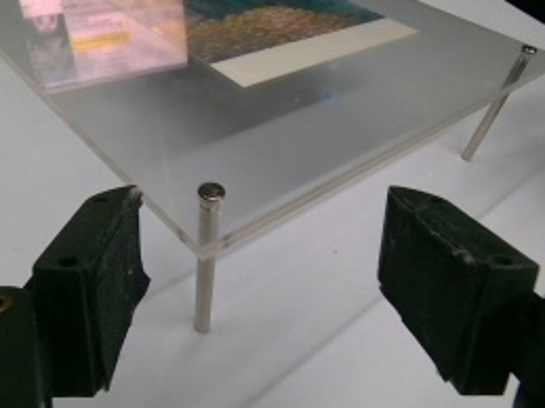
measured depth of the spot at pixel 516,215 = 28.2 cm
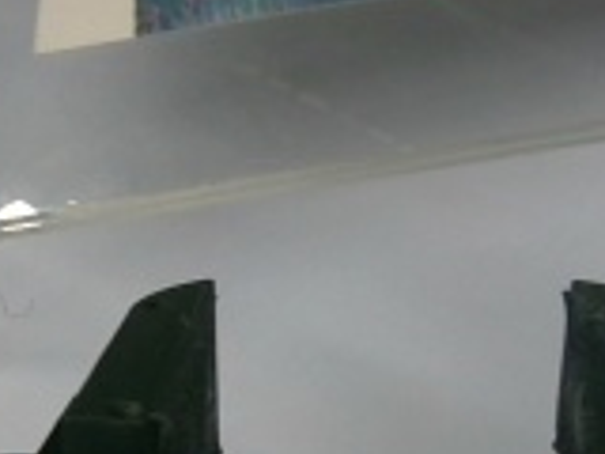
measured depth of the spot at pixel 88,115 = 26.0 cm
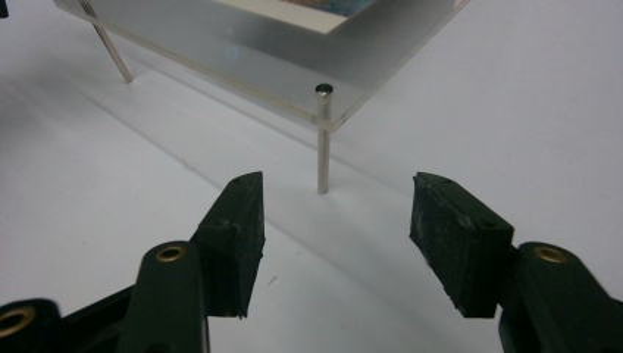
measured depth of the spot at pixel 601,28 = 22.3 cm
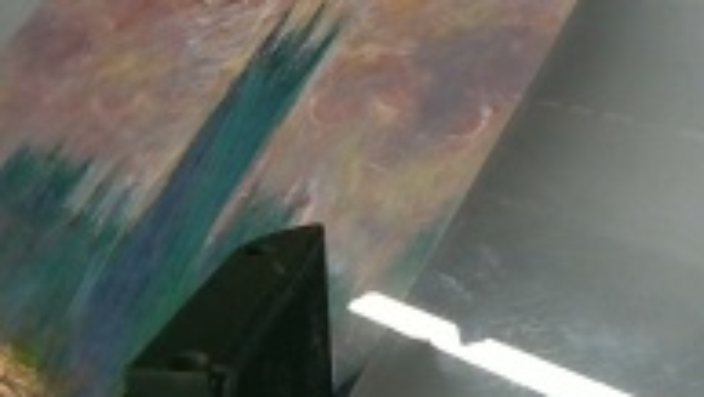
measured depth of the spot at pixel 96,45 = 18.2 cm
